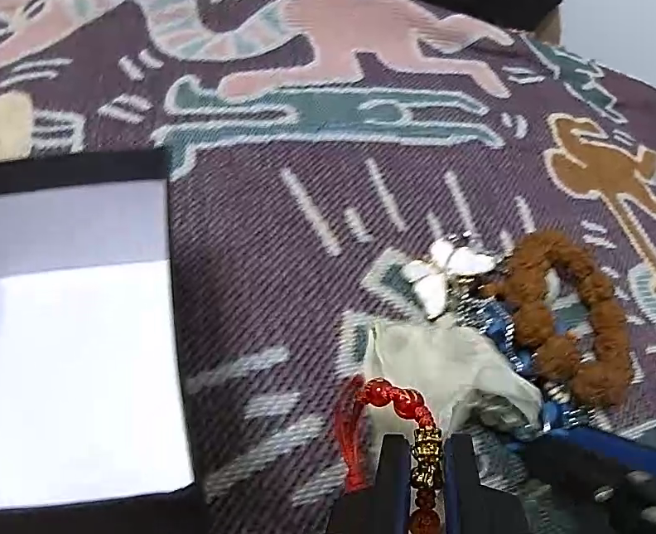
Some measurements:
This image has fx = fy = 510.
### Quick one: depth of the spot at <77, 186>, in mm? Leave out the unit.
166

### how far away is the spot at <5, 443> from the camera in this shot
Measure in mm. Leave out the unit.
146

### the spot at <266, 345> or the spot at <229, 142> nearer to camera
spot at <266, 345>

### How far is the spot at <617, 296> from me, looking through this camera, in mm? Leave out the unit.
259

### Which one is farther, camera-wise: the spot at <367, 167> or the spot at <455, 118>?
spot at <455, 118>

